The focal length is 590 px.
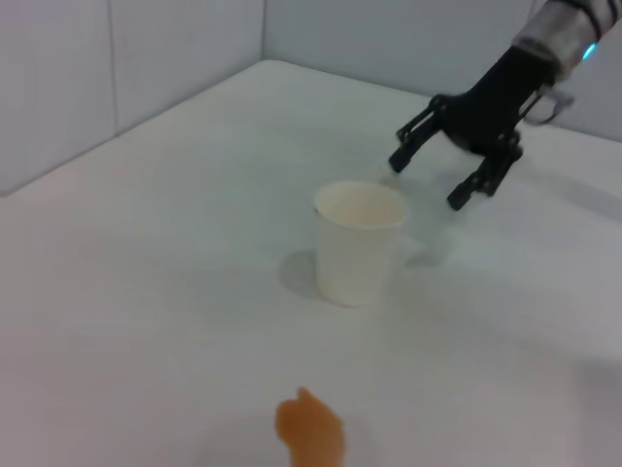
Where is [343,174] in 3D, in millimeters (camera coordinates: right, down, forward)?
(44, -69, 662)

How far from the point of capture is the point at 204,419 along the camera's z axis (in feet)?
1.19

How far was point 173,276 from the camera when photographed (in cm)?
47.2

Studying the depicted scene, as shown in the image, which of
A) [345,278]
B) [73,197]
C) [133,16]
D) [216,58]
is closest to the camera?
[345,278]

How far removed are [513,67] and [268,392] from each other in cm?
34.0

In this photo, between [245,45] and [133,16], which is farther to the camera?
[245,45]

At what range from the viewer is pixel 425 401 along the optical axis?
39.8 cm

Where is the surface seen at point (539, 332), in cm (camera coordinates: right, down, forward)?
(18.7, 7.6, 47.4)

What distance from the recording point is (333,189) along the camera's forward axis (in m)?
0.47

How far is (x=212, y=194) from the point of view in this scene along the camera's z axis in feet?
1.93

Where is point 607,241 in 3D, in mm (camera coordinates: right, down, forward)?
(310, 6, 612)

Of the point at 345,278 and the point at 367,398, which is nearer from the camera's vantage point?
the point at 367,398

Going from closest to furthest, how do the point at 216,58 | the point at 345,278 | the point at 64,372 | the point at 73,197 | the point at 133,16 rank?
the point at 64,372
the point at 345,278
the point at 73,197
the point at 133,16
the point at 216,58

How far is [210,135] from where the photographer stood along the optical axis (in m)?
0.70

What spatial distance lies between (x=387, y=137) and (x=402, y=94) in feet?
0.58

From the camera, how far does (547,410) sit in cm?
40.7

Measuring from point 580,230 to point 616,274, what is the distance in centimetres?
7.7

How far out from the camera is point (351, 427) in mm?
371

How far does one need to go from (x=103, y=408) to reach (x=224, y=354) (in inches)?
3.34

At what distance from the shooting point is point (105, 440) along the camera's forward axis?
0.34 meters

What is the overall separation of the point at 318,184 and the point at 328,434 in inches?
12.69

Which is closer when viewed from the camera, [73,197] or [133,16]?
[73,197]

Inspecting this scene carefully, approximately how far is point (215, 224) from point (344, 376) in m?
0.20
